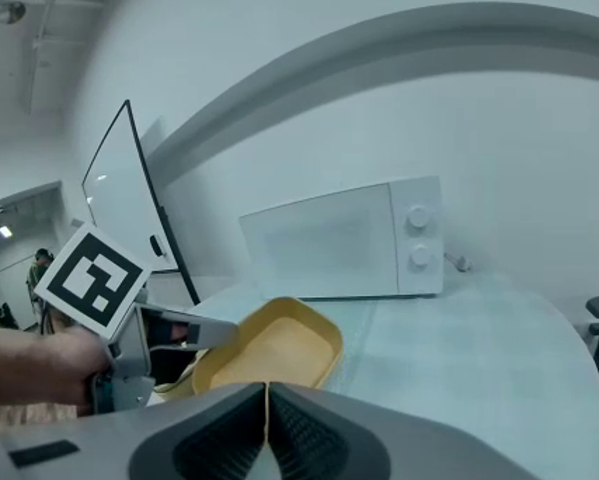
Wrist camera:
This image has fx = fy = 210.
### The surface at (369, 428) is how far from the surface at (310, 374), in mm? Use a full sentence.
The Euclidean distance from the surface at (310, 374) to the surface at (369, 428) measures 187 mm.

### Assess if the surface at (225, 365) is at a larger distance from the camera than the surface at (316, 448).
Yes

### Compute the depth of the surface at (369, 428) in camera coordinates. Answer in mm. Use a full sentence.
Looking through the camera, the surface at (369, 428) is about 54 mm away.

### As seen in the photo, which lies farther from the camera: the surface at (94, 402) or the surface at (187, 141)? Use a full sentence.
Between the surface at (94, 402) and the surface at (187, 141), the one lying at greater depth is the surface at (187, 141).

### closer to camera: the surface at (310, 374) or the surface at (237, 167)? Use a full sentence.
Between the surface at (310, 374) and the surface at (237, 167), the lens is nearest to the surface at (310, 374).

